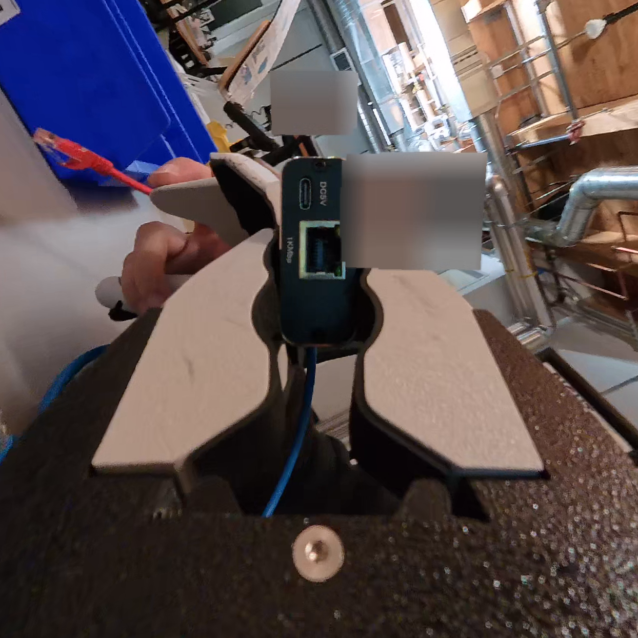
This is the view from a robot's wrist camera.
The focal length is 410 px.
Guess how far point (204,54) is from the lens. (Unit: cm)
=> About 444.3 cm from the camera.
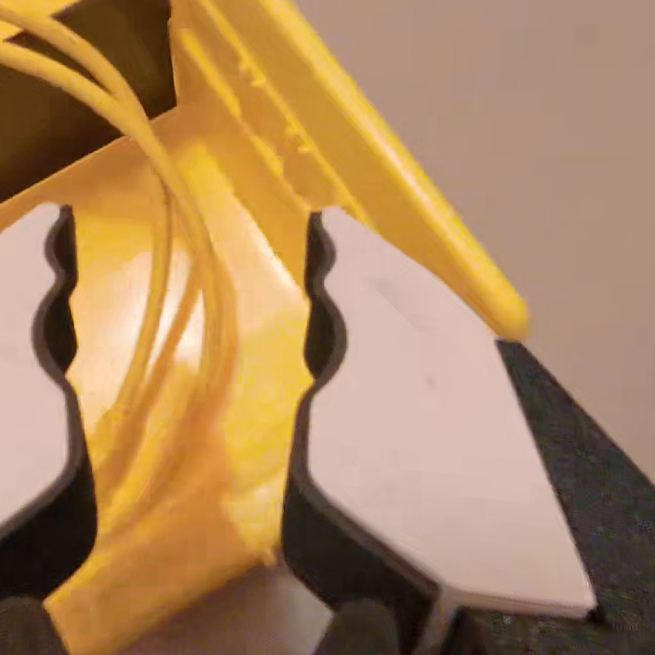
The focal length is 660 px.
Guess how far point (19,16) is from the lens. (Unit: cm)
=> About 15.7 cm from the camera.
